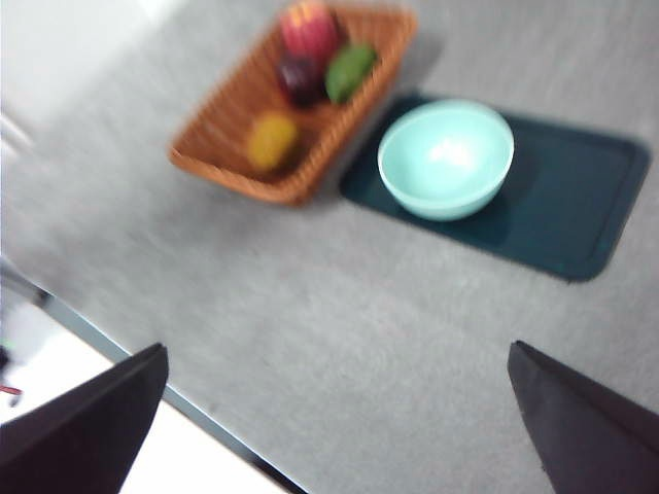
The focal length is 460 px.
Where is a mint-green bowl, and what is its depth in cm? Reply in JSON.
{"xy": [445, 154], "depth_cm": 47.0}
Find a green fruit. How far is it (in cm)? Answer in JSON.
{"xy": [353, 62], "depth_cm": 51.8}
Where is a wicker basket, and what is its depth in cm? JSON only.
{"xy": [209, 148], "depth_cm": 55.6}
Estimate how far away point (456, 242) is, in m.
0.44
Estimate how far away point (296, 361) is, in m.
0.42
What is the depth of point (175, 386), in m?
0.44
